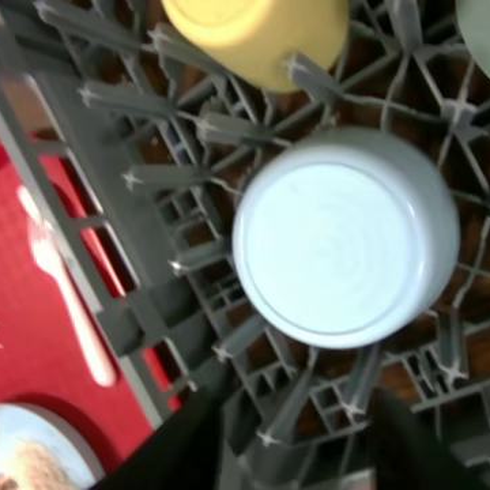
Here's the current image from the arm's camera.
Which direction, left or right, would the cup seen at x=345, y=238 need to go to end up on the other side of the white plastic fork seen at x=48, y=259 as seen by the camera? left
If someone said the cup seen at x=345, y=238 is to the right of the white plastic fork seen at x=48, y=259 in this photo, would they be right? yes
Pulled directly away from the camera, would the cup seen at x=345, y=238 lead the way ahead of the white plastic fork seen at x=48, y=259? no
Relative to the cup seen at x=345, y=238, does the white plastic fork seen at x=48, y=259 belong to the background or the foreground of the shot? the background
